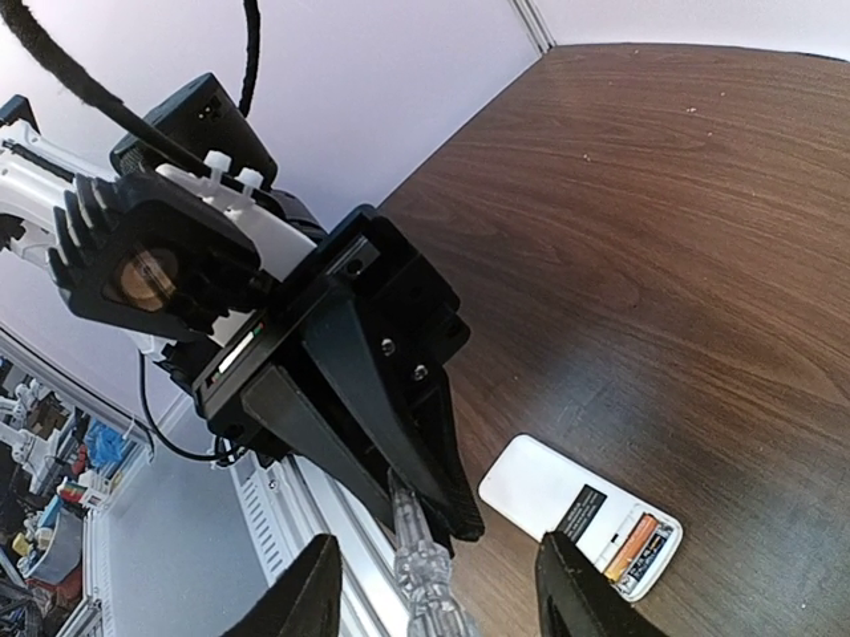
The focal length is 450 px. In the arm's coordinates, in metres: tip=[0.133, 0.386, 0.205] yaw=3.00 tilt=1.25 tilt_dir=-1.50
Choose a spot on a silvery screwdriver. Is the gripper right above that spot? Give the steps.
Silvery screwdriver: pixel (423, 564)
Where the gripper would land: (438, 556)
Error right in the image ≈ 0.000 m
Error up in the image ≈ -0.003 m
Image right, in the arm's axes = (cos(yaw), sin(yaw)) = (cos(3.00), sin(3.00)) = (-0.990, 0.141)
Image up, in the arm's axes = (-sin(yaw), cos(yaw)) = (-0.141, -0.990)
Move = error right × image right + error up × image up = 0.000 × (-0.990, 0.141) + (-0.003) × (-0.141, -0.990) = (0.000, 0.003) m
Target = tip + move = (0.133, 0.386) + (0.000, 0.003) = (0.133, 0.389) m
Distance to move = √(0.000² + 0.003²) = 0.003 m
Lined up (within 0.02 m)? 0.003 < 0.02, so yes
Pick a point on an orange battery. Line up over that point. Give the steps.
Orange battery: pixel (632, 546)
Where the gripper would land: (438, 556)
Error right in the image ≈ 0.016 m
Error up in the image ≈ 0.031 m
Image right, in the arm's axes = (cos(yaw), sin(yaw)) = (cos(3.00), sin(3.00)) = (-0.990, 0.141)
Image up, in the arm's axes = (-sin(yaw), cos(yaw)) = (-0.141, -0.990)
Move = error right × image right + error up × image up = 0.016 × (-0.990, 0.141) + 0.031 × (-0.141, -0.990) = (-0.020, -0.028) m
Target = tip + move = (0.133, 0.386) + (-0.020, -0.028) = (0.113, 0.358) m
Distance to move = √((-0.020)² + (-0.028)²) = 0.034 m
Lined up to begin with (within 0.02 m)? 0.034 ≥ 0.02, so no
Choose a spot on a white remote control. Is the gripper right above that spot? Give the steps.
White remote control: pixel (551, 495)
Where the gripper would land: (438, 556)
Error right in the image ≈ -0.027 m (measured parallel to the ground, though from here the point appears right of the landing spot)
Error up in the image ≈ 0.074 m
Image right, in the arm's axes = (cos(yaw), sin(yaw)) = (cos(3.00), sin(3.00)) = (-0.990, 0.141)
Image up, in the arm's axes = (-sin(yaw), cos(yaw)) = (-0.141, -0.990)
Move = error right × image right + error up × image up = -0.027 × (-0.990, 0.141) + 0.074 × (-0.141, -0.990) = (0.016, -0.077) m
Target = tip + move = (0.133, 0.386) + (0.016, -0.077) = (0.149, 0.309) m
Distance to move = √(0.016² + (-0.077)²) = 0.079 m
Lined up (within 0.02 m)? 0.079 ≥ 0.02, so no
